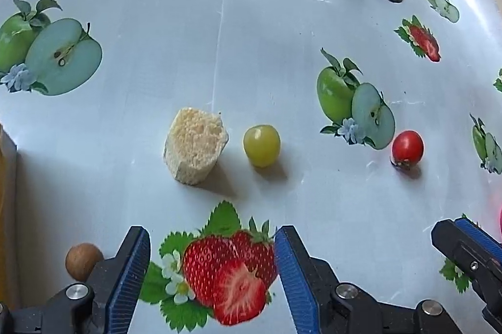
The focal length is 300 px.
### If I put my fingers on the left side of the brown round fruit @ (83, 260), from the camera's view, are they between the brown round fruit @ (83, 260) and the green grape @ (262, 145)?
no

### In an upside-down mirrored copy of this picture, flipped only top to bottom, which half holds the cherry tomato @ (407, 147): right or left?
right

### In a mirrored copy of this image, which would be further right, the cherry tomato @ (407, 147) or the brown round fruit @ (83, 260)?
the brown round fruit

